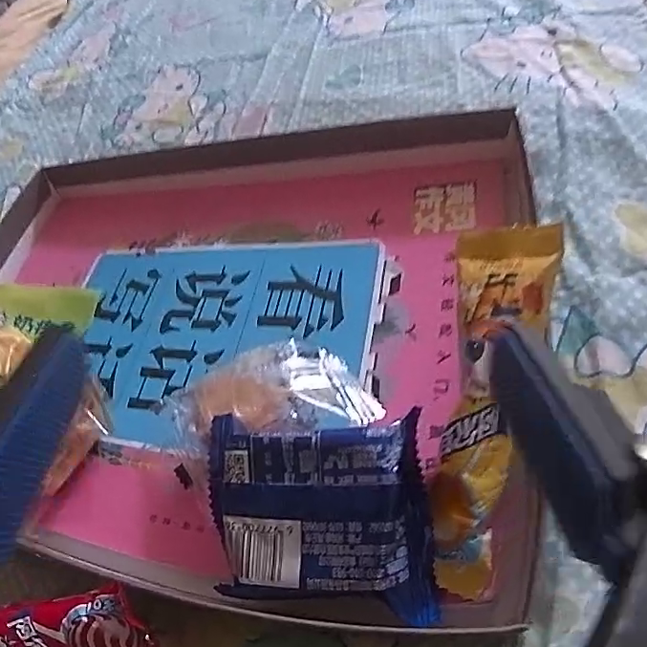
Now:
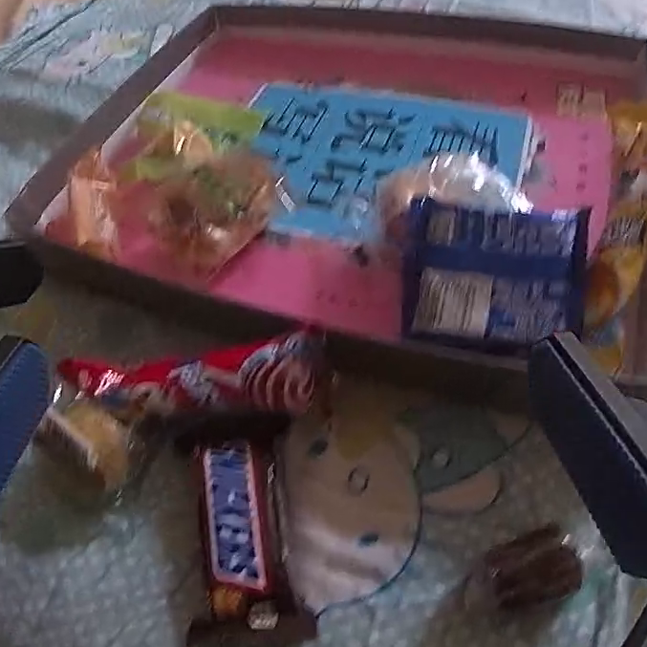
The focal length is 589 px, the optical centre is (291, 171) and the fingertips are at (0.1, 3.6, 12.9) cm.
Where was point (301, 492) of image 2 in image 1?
out of view
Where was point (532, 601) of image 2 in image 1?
out of view
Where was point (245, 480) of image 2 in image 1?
out of view
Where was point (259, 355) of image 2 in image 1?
[76, 612]
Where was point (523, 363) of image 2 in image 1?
[341, 621]
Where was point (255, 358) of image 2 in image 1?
[73, 615]
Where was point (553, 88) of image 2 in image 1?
[411, 196]
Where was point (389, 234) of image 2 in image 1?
[206, 451]
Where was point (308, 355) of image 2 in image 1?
[120, 613]
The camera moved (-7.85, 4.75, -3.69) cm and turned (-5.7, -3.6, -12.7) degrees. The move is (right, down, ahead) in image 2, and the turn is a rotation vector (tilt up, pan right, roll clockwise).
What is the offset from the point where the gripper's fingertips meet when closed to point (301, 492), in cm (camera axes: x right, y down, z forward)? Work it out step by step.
Same point in image 1: out of view, so can't triangulate
Estimated depth ≈ 18.5 cm
Right of the camera ≈ 0.3 cm
Down from the camera ≈ 11.3 cm
Offset = (right, down, depth) - fingertips = (0.3, 11.3, 18.5) - (0.1, 3.6, 12.9) = (0.2, 7.7, 5.6) cm
If I closed now, would that point be between the fingertips? no
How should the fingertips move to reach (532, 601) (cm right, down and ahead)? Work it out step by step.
Same point in image 1: out of view, so can't triangulate
Estimated depth ≈ 12.7 cm
Right of the camera ≈ 7.1 cm
Down from the camera ≈ 12.6 cm
Offset = (right, down, depth) - fingertips = (7.1, 12.6, 12.7) - (0.1, 3.6, 12.9) = (7.0, 9.0, -0.2) cm
If I closed now, would that point be between the fingertips? no
